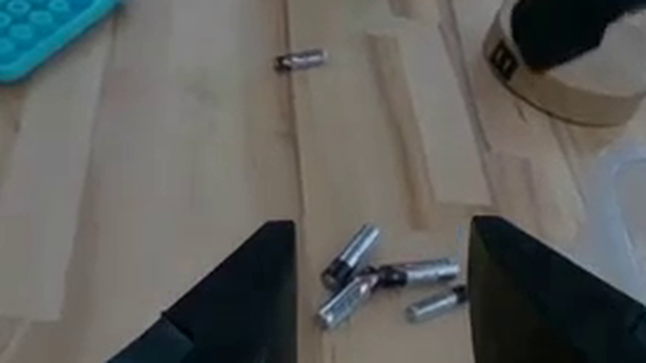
Where along the depth axis is point (143, 85), counting from the camera?
53.0 centimeters
How far away from the viewer does point (223, 237) sit?
46.2 centimeters
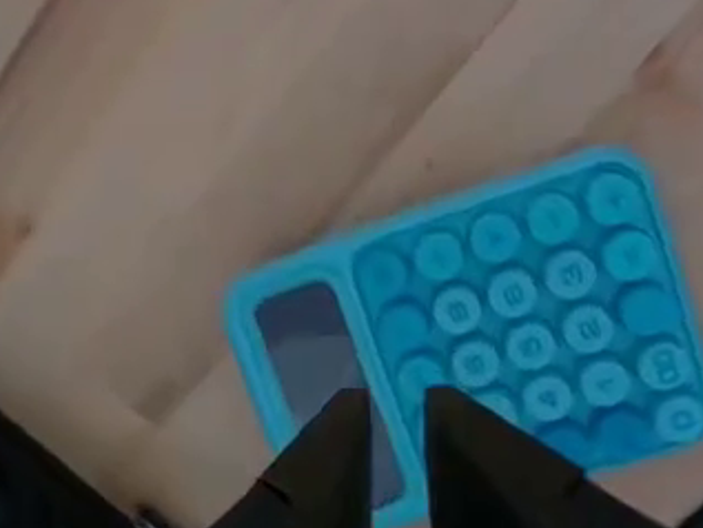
Where along the depth axis is point (522, 331), counting from the camera?
24.7 centimeters
How far away from the viewer does point (78, 209) sit?
28.3 centimeters
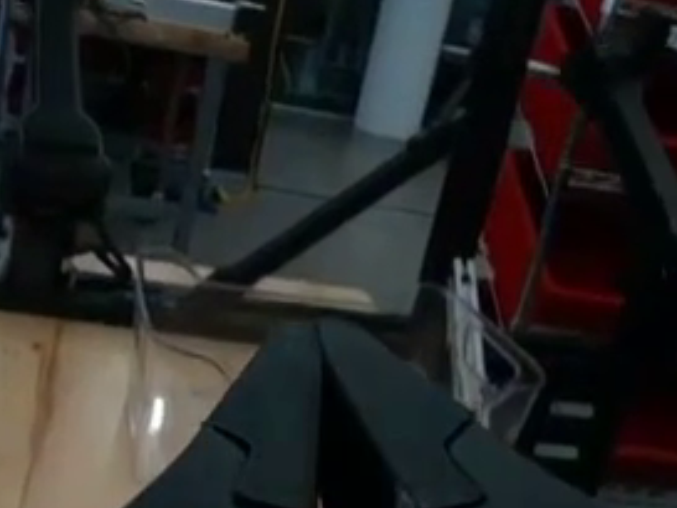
Where along the depth axis is point (571, 420), counting from the camera?
82.2 centimeters
How far away from the viewer does point (274, 28) sit?
362.7 centimeters
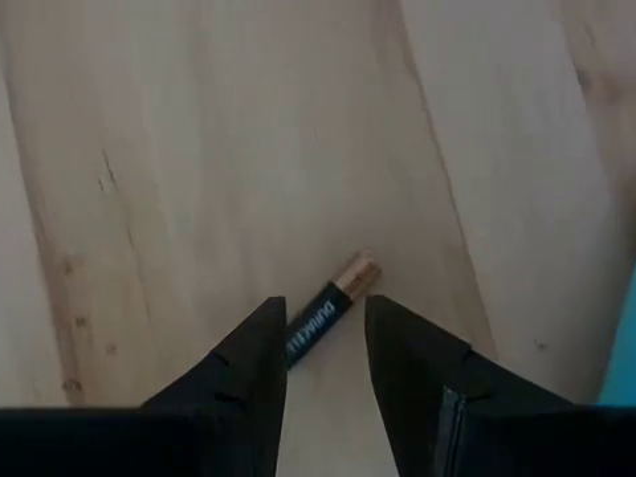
Where along the depth axis is point (579, 386), counting from the camera?
13.6 centimeters
How far away from the viewer does point (131, 45) sit?
14.5 centimeters
